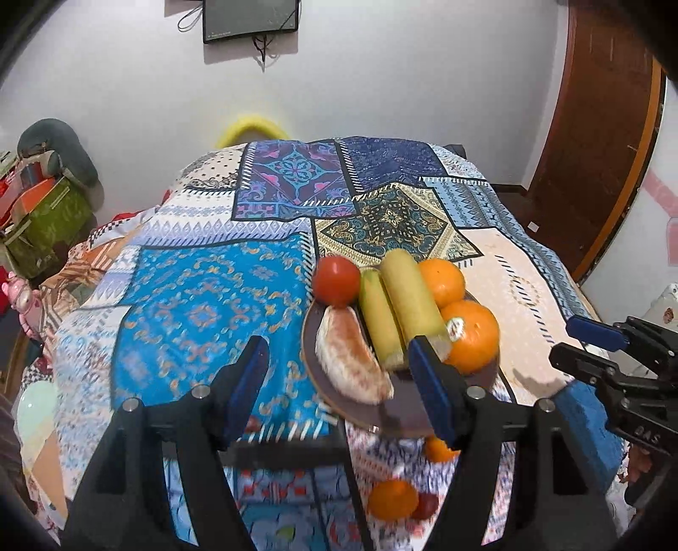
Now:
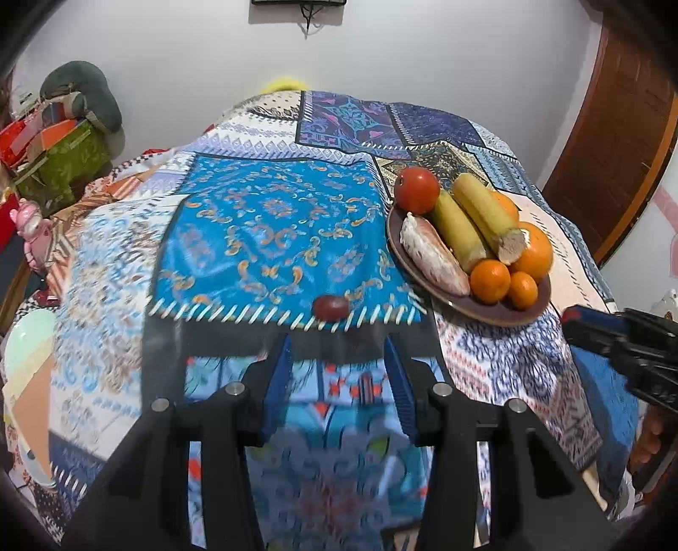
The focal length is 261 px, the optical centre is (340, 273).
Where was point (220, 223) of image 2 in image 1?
[152, 344]
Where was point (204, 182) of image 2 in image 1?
[146, 284]
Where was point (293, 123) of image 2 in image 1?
[231, 194]
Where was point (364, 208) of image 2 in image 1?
[282, 308]
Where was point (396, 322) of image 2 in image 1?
[301, 438]
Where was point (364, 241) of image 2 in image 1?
[276, 354]
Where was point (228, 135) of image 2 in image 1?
[167, 221]
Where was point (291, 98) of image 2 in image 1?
[231, 160]
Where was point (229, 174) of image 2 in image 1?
[166, 273]
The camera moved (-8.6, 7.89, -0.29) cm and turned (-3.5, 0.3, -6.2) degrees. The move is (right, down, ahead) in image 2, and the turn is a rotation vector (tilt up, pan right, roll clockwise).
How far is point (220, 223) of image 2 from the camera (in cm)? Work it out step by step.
In image 1: (152, 344)
Lens distortion: too large to triangulate
Depth: about 20.3 cm
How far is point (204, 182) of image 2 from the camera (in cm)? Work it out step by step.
In image 1: (146, 284)
Lens distortion: too large to triangulate
Depth: about 26.6 cm
